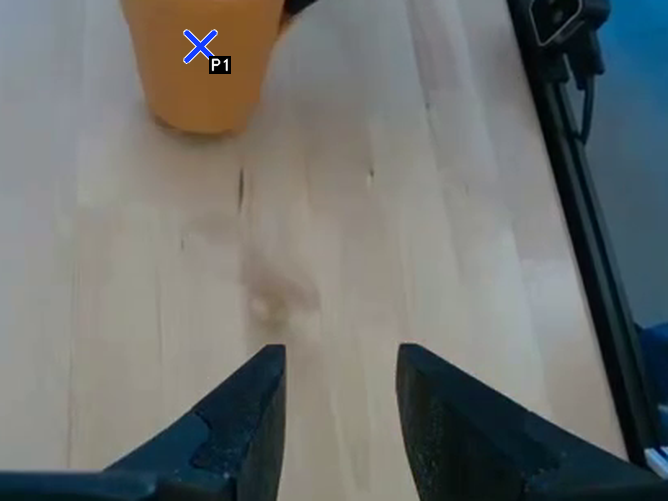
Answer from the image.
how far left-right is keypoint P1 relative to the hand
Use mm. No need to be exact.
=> Left 56 mm.
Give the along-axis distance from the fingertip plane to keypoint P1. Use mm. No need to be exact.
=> 191 mm.
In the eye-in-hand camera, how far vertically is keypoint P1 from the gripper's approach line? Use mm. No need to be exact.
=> Up 71 mm.
